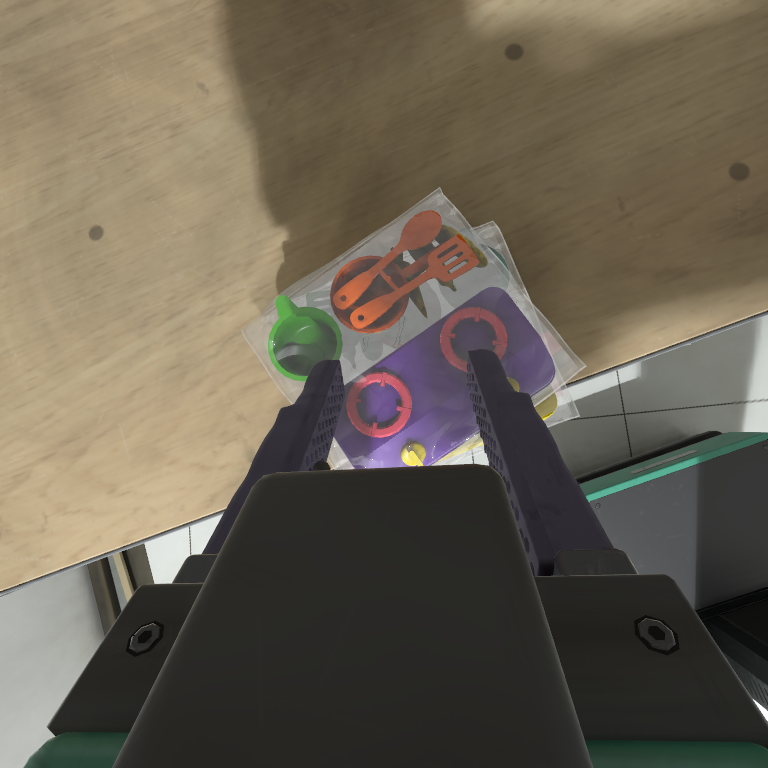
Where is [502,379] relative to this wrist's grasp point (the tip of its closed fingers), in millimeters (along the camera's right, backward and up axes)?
(31, 31, -3)

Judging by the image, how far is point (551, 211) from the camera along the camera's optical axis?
0.226m

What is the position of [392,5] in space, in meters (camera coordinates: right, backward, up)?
(0.005, -0.249, 0.231)

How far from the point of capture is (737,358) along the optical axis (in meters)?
1.050

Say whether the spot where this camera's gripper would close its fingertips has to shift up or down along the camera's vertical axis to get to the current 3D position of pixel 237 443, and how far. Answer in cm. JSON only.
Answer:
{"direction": "down", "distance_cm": 3.8}

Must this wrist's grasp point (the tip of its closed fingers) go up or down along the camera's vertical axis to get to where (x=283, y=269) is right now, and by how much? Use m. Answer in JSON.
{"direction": "up", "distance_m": 0.062}

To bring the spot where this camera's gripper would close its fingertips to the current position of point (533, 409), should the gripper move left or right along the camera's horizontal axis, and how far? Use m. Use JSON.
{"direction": "right", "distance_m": 0.035}

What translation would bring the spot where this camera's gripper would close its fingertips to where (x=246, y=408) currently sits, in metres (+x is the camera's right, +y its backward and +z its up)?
(-0.086, -0.062, -0.018)

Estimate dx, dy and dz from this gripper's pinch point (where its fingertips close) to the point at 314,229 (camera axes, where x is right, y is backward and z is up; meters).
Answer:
(-0.049, -0.070, 0.086)

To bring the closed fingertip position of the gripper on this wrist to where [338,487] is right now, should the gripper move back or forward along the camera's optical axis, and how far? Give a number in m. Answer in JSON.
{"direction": "back", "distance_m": 0.120}

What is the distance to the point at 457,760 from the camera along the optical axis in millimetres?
25

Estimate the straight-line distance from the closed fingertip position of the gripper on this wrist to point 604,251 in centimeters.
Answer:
14.0

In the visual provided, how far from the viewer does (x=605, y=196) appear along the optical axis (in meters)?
0.224

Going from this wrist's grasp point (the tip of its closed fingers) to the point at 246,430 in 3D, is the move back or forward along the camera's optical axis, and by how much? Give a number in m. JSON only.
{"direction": "forward", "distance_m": 0.061}

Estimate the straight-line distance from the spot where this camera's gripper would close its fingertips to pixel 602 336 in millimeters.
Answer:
119

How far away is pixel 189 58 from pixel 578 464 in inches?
43.28

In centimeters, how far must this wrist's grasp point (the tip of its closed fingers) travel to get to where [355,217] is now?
11.7

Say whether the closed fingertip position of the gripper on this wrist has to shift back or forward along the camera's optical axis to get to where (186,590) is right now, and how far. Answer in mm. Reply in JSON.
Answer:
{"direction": "back", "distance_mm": 105}

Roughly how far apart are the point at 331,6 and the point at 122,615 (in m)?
0.330
